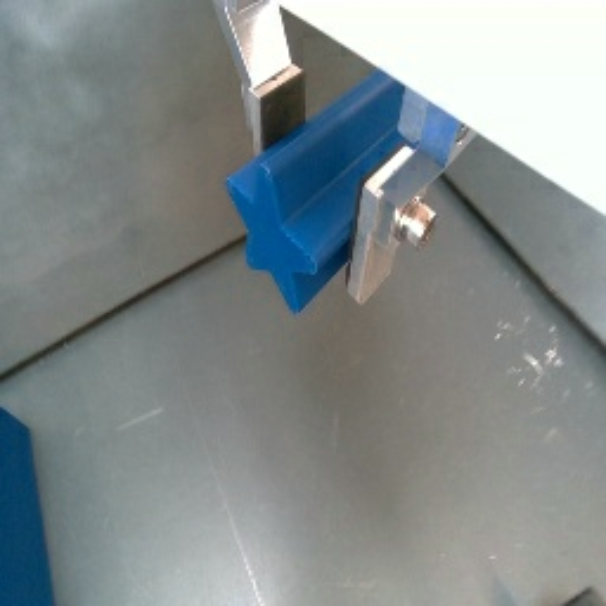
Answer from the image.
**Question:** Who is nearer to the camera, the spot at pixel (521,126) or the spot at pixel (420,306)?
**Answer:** The spot at pixel (521,126) is closer to the camera.

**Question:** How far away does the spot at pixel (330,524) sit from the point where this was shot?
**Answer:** Roughly 20.8 cm.

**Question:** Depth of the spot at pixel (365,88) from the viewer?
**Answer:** About 14.1 cm from the camera.

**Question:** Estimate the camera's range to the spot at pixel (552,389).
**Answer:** Maybe 24.1 cm.

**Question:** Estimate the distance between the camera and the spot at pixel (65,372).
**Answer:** 25.1 cm.

